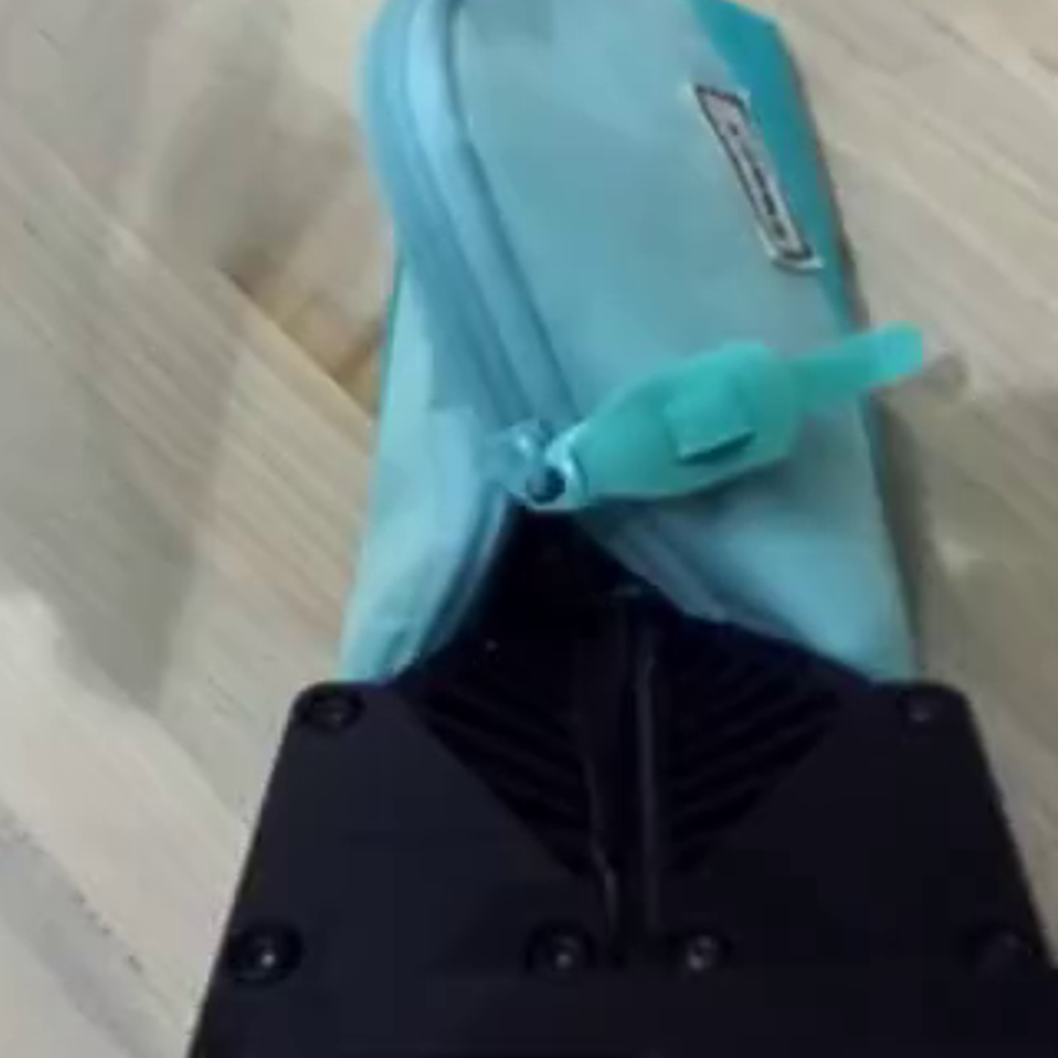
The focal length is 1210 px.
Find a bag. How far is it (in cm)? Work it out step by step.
Pixel: (725, 444)
Opposite edges: (392, 312), (907, 329)
Size in the image = √((907 - 392)² + (329 - 312)²) = 515 px
Actual size ≈ 8.2 cm
Depth = focal length × actual size / size in the image = 1210 × 8.2 / 515 = 19.3 cm
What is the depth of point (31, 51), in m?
0.29
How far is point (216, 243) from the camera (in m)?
0.28
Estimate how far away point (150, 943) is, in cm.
28.6
